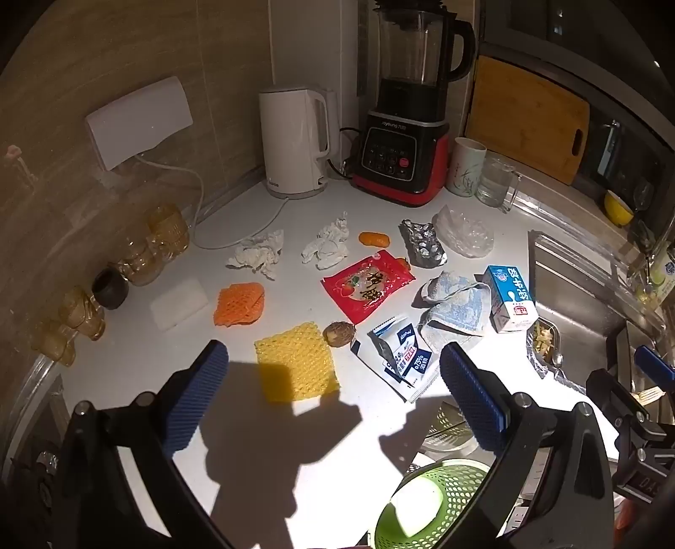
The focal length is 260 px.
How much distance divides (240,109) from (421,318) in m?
0.58

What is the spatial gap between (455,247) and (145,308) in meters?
0.58

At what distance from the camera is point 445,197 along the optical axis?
1.905 ft

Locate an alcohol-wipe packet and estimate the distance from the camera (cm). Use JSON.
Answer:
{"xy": [400, 350], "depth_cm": 30.0}

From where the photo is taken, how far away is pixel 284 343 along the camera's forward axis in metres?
0.32

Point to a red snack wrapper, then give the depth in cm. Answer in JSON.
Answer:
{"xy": [366, 283], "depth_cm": 38.9}

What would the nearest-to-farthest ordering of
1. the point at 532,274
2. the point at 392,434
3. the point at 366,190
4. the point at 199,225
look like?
the point at 392,434 < the point at 532,274 < the point at 199,225 < the point at 366,190

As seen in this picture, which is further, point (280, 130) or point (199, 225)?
point (199, 225)

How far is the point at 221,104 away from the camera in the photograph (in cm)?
44.3

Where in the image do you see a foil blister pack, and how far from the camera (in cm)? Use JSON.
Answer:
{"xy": [423, 243], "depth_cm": 45.6}

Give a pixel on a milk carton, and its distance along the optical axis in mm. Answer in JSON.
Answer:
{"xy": [508, 297], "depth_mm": 322}

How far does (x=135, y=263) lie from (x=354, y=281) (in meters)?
0.40

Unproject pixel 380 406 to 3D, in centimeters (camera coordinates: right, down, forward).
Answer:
(5.7, 15.5, 27.5)

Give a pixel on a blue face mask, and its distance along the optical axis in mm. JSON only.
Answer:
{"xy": [453, 311], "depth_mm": 327}

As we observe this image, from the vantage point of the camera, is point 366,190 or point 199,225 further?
point 366,190

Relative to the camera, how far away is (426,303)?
37.5cm

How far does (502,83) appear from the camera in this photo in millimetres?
468

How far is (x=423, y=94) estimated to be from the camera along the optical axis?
15.87 inches

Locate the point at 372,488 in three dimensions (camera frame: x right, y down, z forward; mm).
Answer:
(43, 230, 208)

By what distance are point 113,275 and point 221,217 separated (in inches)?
10.81

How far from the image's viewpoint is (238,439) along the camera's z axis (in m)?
0.24

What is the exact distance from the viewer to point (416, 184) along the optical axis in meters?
0.50

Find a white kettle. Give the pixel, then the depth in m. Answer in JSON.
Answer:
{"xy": [298, 141], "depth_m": 0.475}
